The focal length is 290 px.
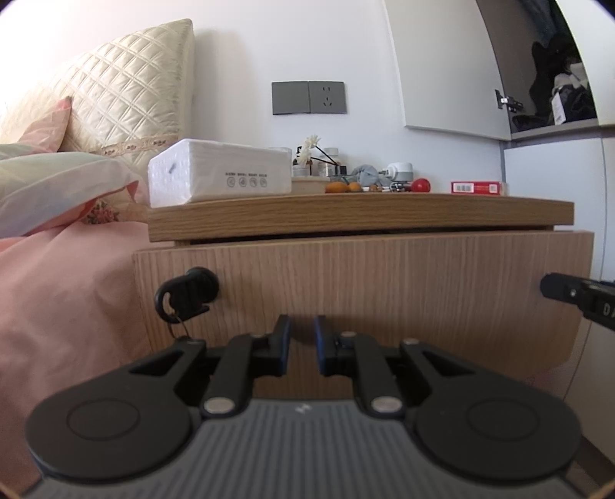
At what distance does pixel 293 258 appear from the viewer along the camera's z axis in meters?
0.156

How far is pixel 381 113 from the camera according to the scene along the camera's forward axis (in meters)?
0.611

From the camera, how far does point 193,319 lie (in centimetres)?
15.8

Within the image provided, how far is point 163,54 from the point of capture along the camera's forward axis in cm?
43.9

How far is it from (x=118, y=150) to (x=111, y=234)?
10.34 inches

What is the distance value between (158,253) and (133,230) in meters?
0.267

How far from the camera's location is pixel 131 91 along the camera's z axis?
429mm

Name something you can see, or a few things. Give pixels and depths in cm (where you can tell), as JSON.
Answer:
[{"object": "wall socket", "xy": [309, 98], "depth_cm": 59.2}, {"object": "red box", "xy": [476, 188]}, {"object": "white tissue pack", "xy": [219, 174], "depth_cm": 23.9}, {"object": "grey cloth", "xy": [365, 174], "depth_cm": 55.4}, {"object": "black key", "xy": [185, 296], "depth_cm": 13.4}, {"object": "red ball", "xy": [421, 185], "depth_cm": 42.0}]

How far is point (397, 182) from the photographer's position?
1.935 ft

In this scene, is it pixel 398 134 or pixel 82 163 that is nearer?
pixel 82 163

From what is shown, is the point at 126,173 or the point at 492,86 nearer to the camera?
the point at 126,173

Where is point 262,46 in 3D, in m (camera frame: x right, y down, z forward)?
(-0.107, -0.513, 0.556)

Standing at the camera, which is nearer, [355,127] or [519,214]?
[519,214]

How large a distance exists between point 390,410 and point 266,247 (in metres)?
0.113

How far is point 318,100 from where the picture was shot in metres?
0.595

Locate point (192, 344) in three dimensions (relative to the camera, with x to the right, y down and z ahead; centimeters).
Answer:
(-4.0, 3.1, 9.1)

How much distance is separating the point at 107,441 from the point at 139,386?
23mm

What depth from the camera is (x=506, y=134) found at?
1.993ft
